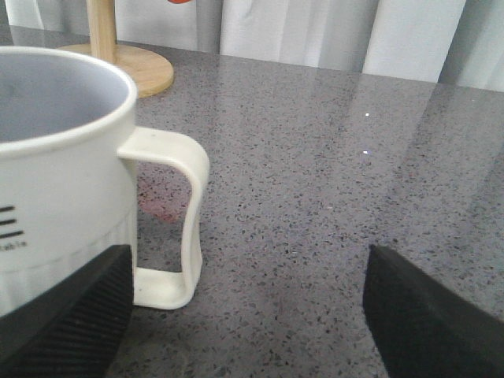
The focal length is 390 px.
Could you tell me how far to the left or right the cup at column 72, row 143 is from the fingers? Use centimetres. Roughly 5.0 centimetres to the left.
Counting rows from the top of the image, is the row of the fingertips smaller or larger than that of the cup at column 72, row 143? The row number is larger for the fingertips.
